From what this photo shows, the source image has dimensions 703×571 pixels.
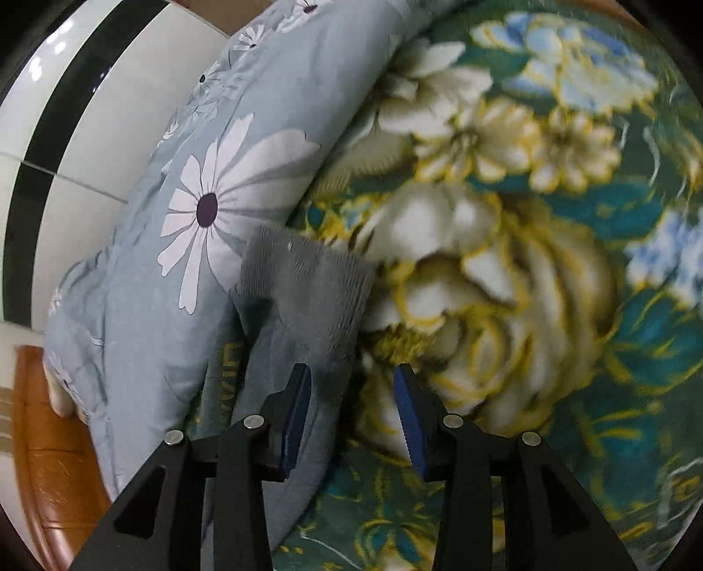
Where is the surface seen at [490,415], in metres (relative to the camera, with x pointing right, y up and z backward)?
(0.071, -0.058, -0.115)

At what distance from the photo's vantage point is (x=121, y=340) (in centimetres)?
43.0

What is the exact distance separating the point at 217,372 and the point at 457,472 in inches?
8.24

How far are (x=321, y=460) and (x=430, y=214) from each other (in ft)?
0.565

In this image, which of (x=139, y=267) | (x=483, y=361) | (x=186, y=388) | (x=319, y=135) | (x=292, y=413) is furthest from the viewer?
(x=139, y=267)

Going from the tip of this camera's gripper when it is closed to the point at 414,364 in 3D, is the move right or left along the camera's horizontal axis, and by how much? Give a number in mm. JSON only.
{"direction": "right", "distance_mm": 34}

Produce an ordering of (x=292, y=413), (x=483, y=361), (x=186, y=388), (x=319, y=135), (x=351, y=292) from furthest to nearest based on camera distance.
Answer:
1. (x=186, y=388)
2. (x=319, y=135)
3. (x=351, y=292)
4. (x=483, y=361)
5. (x=292, y=413)

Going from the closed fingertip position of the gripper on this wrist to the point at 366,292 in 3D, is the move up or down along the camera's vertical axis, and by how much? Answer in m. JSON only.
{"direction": "up", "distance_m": 0.041}

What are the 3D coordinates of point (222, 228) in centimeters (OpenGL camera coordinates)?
(-10.7, 6.1, -20.2)

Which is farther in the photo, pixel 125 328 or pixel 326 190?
pixel 125 328

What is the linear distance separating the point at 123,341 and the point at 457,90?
0.675 meters

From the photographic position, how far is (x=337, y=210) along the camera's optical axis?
199mm

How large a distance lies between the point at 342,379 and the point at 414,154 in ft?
0.533

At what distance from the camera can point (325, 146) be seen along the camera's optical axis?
0.196 meters

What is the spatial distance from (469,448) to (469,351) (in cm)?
7.4

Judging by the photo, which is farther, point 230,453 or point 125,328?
point 125,328

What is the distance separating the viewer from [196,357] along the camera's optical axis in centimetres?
23.1

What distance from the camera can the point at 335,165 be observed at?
21.0 cm

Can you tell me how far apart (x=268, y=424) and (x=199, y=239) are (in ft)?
0.679

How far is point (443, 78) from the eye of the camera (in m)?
0.168

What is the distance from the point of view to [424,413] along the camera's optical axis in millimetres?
83

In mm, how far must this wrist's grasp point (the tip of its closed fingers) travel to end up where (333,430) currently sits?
52

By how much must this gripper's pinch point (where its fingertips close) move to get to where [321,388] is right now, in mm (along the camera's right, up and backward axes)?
(-18, -15, -25)

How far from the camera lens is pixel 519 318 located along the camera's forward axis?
0.118 meters

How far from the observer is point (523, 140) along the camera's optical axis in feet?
0.417

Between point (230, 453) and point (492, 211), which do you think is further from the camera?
point (492, 211)

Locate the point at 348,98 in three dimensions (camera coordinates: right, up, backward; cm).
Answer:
(-0.2, 17.2, -18.1)
